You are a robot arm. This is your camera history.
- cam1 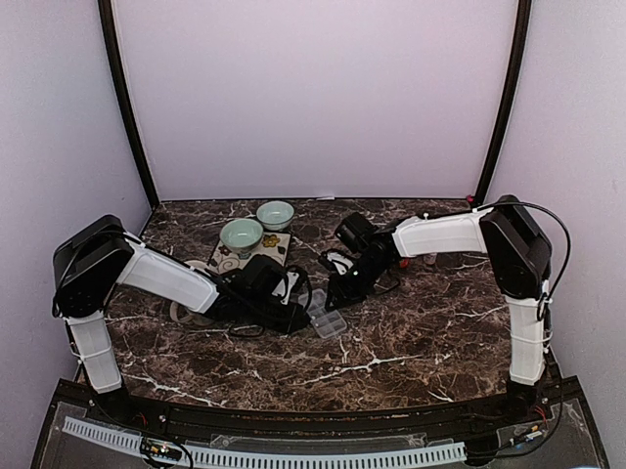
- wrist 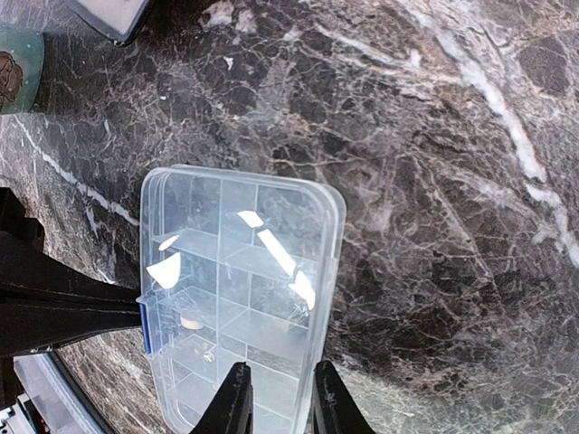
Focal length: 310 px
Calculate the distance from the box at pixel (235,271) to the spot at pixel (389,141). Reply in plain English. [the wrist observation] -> roughly 0.067 m
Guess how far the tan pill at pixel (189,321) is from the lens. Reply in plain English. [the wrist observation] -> The camera is 0.128 m from the tan pill at pixel (189,321).
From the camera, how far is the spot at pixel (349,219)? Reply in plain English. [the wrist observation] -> Roughly 0.091 m.
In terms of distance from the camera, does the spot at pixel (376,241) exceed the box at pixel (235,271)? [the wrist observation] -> No.
